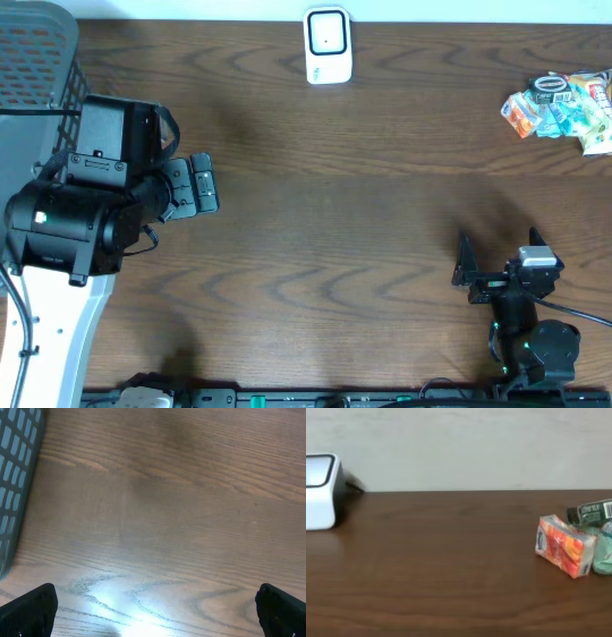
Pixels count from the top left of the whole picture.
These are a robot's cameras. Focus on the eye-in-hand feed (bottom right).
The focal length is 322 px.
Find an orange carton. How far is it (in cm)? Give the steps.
Location: (566, 548)
Edge pixels: (537, 532), (591, 560)
Span in the image = √((591 - 537)² + (560 - 532)²) = 61 px
Physical span ≈ 7.2 cm
Distance = focal length × physical span / span in the image = 322 × 7.2 / 61 = 38.0 cm
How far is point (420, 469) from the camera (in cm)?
60.0
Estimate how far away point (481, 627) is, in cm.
32.1
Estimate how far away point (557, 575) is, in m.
0.390
